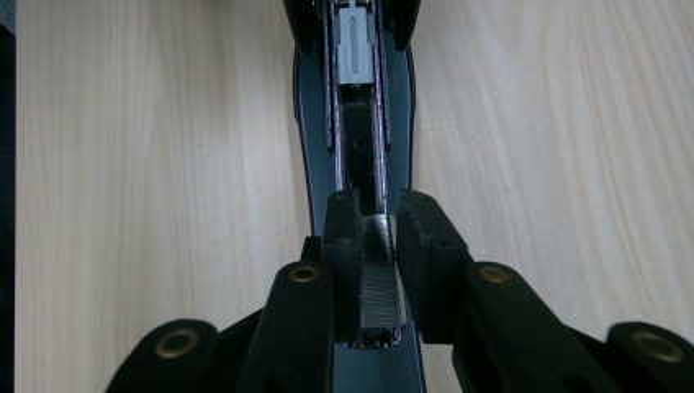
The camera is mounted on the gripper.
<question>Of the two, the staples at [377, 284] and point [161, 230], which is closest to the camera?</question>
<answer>staples at [377, 284]</answer>
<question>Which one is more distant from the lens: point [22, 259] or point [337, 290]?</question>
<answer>point [22, 259]</answer>
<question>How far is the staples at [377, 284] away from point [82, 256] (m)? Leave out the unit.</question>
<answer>0.143</answer>
